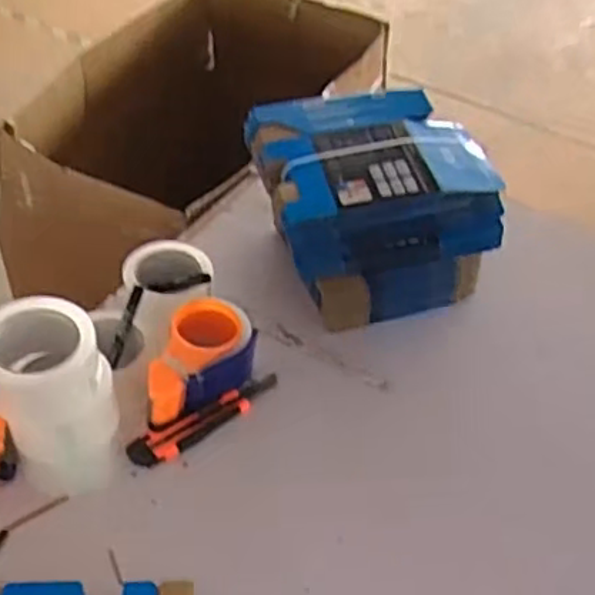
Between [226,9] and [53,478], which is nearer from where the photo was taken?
[53,478]

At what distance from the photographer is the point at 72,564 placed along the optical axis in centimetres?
75.9

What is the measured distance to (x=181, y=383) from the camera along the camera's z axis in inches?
32.99

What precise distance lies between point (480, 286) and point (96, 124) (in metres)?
1.070

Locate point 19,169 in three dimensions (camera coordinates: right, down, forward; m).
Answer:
(-0.430, -0.198, 1.255)

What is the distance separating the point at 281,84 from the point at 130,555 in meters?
1.161

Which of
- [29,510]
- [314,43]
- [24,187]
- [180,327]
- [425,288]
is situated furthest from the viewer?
[314,43]

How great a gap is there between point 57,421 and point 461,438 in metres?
0.428

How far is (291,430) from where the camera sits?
2.906ft

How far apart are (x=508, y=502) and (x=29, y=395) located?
0.506 meters

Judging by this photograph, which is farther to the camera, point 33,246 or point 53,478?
point 33,246

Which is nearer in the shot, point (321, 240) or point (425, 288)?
point (321, 240)

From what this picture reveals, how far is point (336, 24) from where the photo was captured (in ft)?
5.242

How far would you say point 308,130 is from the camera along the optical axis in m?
0.959

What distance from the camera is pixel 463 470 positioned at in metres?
0.854

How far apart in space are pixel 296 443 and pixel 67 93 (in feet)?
2.779

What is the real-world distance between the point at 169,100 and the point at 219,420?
42.01 inches

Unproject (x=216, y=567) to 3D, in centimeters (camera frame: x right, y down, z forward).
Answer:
(-8.0, 26.6, 78.3)

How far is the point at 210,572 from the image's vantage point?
30.66 inches

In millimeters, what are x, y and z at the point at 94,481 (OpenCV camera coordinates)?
(-210, 191, 826)

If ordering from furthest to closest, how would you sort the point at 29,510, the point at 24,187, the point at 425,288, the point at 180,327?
the point at 24,187, the point at 425,288, the point at 180,327, the point at 29,510

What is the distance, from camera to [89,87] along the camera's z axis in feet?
4.731

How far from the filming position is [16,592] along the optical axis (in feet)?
2.386
